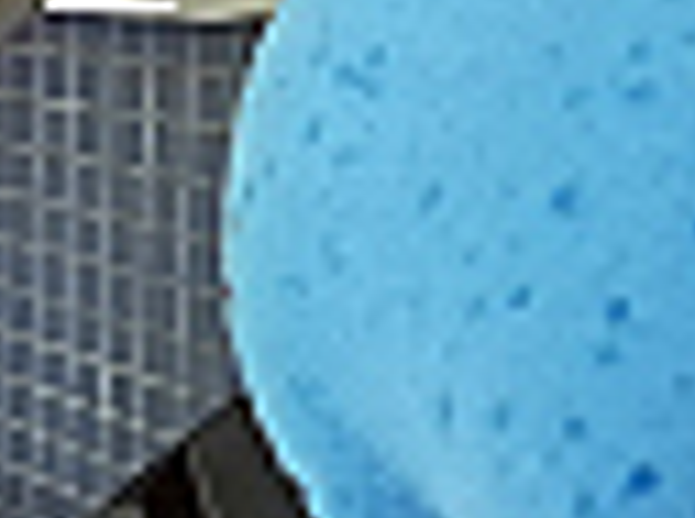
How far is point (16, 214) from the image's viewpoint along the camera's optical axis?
1.094m

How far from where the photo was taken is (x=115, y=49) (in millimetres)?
969

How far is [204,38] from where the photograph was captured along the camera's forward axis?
899mm

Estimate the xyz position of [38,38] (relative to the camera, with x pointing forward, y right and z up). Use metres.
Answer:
(1.028, -0.318, 0.231)

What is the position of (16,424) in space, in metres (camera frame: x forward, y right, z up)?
(1.147, -0.370, -0.186)

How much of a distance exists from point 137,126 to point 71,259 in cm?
17.7

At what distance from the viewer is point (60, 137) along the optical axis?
103.4 cm

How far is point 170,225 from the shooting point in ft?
3.151

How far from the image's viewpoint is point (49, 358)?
109.6 centimetres

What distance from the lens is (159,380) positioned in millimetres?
1001

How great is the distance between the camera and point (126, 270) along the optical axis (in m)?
1.006

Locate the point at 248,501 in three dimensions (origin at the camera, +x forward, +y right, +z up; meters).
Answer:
(0.618, -0.060, -0.150)

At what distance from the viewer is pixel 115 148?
98.9 centimetres
